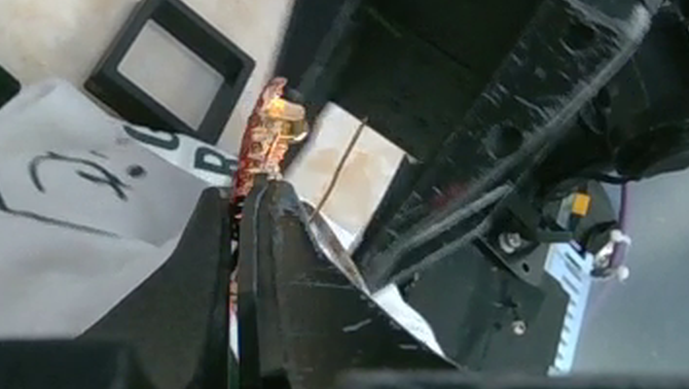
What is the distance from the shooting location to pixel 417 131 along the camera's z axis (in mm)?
260

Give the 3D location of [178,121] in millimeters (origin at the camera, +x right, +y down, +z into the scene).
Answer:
(-81, -36, 403)

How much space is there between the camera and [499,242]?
0.552 metres

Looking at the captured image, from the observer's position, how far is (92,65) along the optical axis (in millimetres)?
403

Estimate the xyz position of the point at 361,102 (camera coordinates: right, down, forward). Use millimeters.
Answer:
(5, -29, 262)

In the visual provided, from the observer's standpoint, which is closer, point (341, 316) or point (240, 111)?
point (341, 316)

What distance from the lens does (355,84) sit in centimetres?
25.8

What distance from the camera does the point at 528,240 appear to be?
56.6 cm

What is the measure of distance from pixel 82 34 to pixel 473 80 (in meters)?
0.241

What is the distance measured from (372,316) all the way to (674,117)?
441 mm

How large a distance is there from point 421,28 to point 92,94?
21.7 cm

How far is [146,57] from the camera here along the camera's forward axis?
425mm

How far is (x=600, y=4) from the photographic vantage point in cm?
20.1

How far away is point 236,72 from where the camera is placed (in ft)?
1.475

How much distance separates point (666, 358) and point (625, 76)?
0.787 ft

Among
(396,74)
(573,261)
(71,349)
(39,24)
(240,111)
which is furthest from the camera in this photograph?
(573,261)

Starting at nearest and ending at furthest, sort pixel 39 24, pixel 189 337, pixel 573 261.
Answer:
1. pixel 189 337
2. pixel 39 24
3. pixel 573 261

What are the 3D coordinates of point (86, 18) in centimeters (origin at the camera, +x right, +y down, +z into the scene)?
(-13.1, -8.9, 40.9)

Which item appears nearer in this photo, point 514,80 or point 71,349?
point 71,349

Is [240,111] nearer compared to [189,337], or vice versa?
[189,337]

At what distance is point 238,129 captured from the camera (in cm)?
45.3

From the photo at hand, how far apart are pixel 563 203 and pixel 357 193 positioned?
189 millimetres

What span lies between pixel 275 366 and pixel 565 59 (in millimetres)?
151
